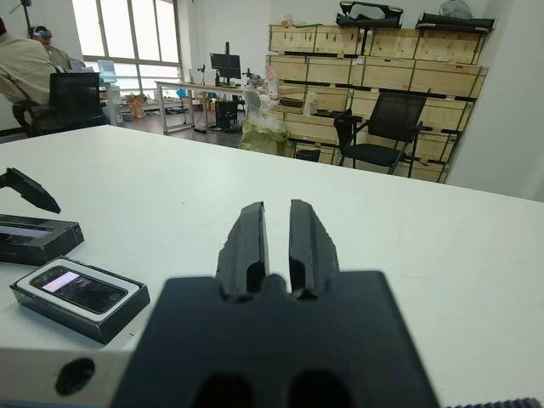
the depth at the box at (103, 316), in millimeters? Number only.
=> 192
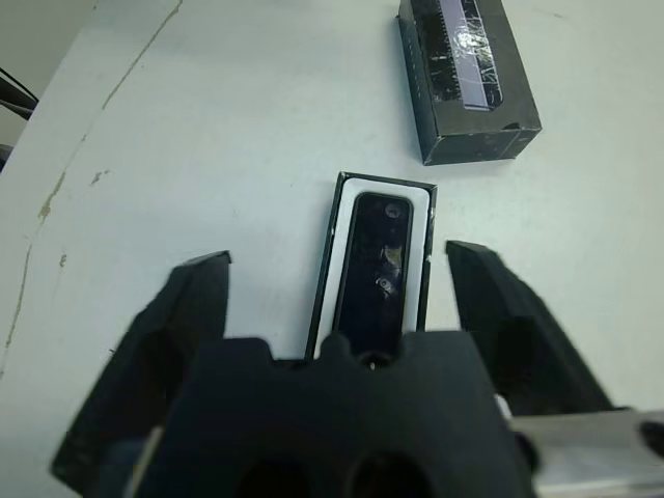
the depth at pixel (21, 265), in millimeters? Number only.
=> 159
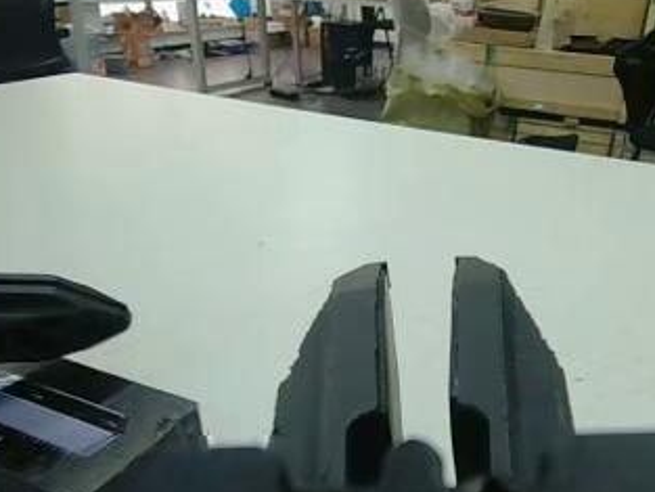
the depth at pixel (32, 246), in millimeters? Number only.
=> 438
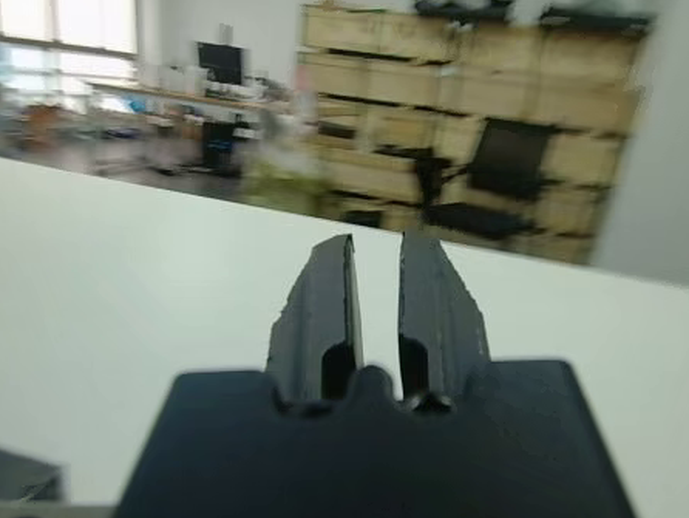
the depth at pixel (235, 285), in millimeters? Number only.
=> 458
